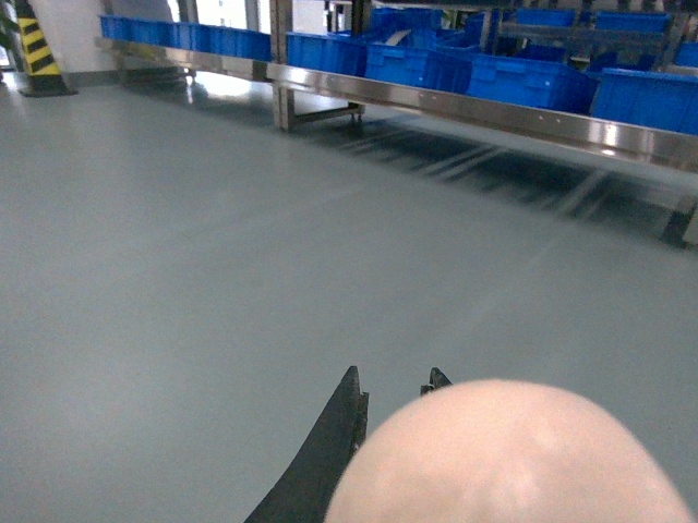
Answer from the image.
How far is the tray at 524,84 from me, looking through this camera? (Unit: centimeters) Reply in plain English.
From the viewpoint of this photo, the tray at 524,84 is 152.6 centimeters away.
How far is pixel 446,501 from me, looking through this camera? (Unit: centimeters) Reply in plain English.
From the viewpoint of this photo, pixel 446,501 is 7.7 centimeters away.
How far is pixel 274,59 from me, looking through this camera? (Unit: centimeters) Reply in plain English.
From the viewpoint of this photo, pixel 274,59 is 226.5 centimeters away.
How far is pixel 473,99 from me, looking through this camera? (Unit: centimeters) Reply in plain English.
From the viewpoint of this photo, pixel 473,99 is 158.5 centimeters away.
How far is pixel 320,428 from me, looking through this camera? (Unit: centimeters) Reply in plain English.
From the viewpoint of this photo, pixel 320,428 is 9.5 centimeters away.
